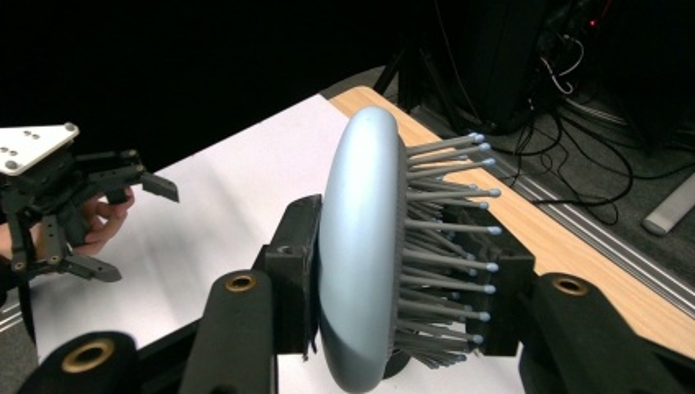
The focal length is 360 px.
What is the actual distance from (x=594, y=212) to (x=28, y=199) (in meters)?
1.46

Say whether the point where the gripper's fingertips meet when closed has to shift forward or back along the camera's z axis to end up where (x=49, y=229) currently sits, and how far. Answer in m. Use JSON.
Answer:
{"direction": "forward", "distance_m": 0.192}

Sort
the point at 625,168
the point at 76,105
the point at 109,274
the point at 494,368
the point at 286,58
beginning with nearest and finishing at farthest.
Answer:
the point at 109,274
the point at 494,368
the point at 76,105
the point at 286,58
the point at 625,168

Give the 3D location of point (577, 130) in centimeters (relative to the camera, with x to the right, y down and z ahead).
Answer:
(96.3, -28.1, 146.7)

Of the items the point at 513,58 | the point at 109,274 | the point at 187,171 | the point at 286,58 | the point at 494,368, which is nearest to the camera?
the point at 109,274

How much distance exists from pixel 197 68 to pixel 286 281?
1.06 meters

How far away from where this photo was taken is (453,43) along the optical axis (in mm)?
1368

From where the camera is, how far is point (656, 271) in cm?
107.4

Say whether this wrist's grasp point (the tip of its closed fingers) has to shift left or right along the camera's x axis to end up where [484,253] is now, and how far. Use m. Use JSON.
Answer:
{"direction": "right", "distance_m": 0.022}

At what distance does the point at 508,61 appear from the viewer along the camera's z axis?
4.136ft

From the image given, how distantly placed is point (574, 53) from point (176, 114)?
4.752 feet

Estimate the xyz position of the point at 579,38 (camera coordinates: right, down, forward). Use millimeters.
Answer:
(908, -620, 1371)

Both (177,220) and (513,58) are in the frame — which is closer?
(177,220)

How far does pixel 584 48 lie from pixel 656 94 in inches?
11.76

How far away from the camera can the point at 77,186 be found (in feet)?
1.09

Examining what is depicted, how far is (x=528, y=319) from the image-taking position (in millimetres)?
70

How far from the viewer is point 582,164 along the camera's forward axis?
135.6cm

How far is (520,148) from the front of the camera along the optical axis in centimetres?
143.6

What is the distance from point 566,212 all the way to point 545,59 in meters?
0.57

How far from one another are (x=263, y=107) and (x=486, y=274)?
121.2 centimetres

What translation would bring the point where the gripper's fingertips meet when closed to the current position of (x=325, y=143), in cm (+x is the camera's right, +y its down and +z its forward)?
(-4.2, -9.5, 45.7)

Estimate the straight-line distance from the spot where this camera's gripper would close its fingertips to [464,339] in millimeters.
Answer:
42

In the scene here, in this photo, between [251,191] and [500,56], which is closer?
[251,191]

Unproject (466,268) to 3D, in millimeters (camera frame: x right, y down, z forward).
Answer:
(29, 17, 85)

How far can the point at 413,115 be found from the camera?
1639 millimetres

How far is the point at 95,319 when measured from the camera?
41.8 centimetres
